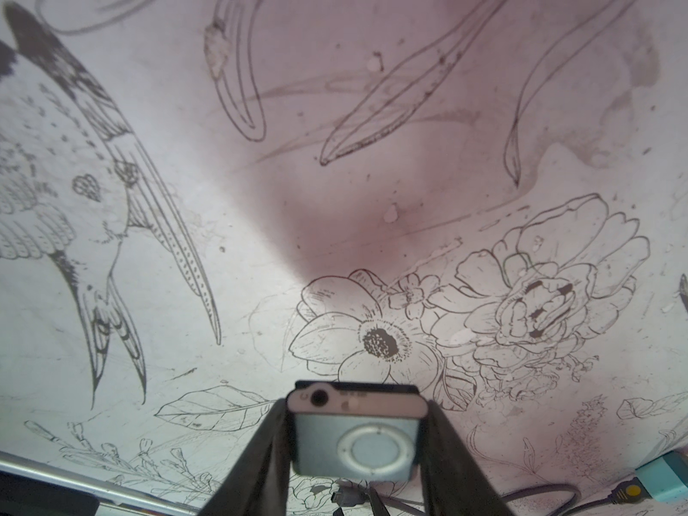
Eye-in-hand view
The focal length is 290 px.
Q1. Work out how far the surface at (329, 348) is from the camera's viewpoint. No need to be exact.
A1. Around 14 centimeters.

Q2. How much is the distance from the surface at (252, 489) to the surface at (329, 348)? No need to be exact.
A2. Around 8 centimeters.

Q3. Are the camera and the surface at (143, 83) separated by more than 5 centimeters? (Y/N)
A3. Y.

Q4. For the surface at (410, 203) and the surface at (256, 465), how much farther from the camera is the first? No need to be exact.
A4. Around 3 centimeters.

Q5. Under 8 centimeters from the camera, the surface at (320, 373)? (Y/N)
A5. N.

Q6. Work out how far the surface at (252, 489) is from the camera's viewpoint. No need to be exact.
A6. Around 6 centimeters.

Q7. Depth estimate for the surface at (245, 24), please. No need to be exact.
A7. Around 7 centimeters.

